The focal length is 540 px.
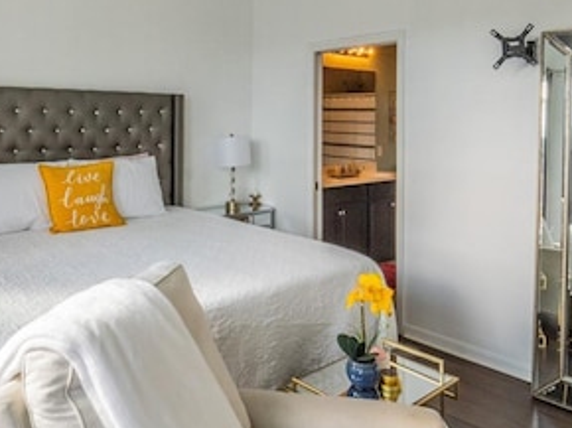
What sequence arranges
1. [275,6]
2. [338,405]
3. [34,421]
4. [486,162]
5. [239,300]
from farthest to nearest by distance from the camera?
[275,6] → [486,162] → [239,300] → [338,405] → [34,421]

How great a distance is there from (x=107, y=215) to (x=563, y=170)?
8.19 ft

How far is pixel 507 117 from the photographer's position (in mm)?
3165

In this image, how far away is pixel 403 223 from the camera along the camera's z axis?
3.74m

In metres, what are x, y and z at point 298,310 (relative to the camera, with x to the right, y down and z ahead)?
(0.03, 0.36, 2.28)

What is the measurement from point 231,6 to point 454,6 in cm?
191

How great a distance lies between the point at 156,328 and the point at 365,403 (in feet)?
2.19

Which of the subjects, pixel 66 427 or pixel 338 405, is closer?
pixel 66 427

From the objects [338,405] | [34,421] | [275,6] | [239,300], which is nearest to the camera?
[34,421]

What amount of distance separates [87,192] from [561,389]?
2.71 metres

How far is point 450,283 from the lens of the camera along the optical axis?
11.7 feet

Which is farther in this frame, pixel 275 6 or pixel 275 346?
pixel 275 6

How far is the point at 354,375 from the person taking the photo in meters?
2.02

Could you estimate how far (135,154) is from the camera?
12.4 ft

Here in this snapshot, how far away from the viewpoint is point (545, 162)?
3.01 m

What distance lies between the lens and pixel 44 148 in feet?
11.0

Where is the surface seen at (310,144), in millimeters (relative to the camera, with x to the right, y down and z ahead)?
(172, -567, 4275)

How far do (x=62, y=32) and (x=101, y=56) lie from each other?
0.33m

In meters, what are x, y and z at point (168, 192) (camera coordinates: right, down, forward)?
(-0.91, -0.18, 4.07)

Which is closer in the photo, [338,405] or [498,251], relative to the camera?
[338,405]

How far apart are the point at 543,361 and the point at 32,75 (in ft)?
11.1

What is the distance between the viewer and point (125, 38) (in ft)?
12.3

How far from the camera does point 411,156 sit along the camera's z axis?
363 centimetres
